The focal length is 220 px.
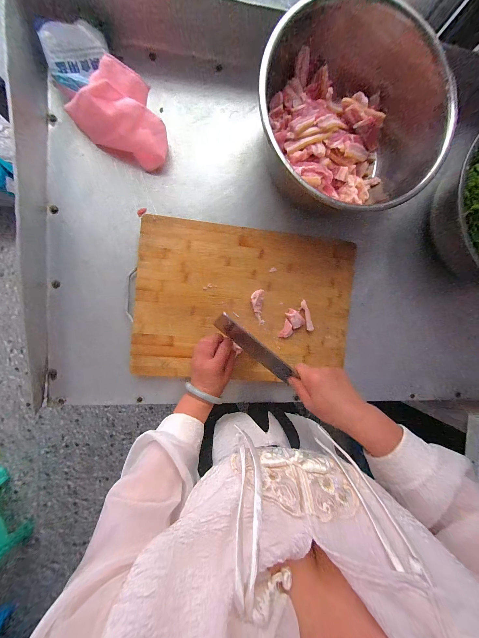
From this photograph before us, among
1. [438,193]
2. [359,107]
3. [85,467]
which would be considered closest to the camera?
[359,107]

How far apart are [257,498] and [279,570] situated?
0.147 ft

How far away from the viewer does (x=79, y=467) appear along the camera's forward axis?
1160 mm

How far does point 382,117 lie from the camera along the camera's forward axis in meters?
0.442

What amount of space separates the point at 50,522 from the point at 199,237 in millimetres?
1691

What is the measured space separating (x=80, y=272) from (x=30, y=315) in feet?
0.390

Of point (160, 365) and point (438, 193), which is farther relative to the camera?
point (438, 193)

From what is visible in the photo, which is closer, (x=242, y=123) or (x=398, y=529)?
(x=398, y=529)

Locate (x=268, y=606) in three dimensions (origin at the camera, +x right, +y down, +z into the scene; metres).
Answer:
(0.019, 0.186, 0.145)

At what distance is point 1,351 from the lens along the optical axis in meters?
1.081

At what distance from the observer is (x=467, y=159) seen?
41.7cm

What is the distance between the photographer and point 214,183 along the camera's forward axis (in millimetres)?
459

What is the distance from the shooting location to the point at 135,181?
43.8 centimetres

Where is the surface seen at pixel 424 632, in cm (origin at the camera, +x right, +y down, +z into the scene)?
(10.6, 18.0, 12.8)

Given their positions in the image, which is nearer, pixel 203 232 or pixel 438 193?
pixel 203 232

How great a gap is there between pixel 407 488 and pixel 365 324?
0.326 meters

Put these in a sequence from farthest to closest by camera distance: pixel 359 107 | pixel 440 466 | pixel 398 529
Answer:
1. pixel 359 107
2. pixel 440 466
3. pixel 398 529

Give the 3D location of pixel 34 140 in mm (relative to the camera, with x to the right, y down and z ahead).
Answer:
(-359, -312, 391)

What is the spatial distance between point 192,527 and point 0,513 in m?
1.603

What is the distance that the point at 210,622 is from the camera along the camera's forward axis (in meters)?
0.148

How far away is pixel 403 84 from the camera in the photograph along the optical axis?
0.545 meters

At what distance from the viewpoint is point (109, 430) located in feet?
3.811

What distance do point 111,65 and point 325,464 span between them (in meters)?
0.644
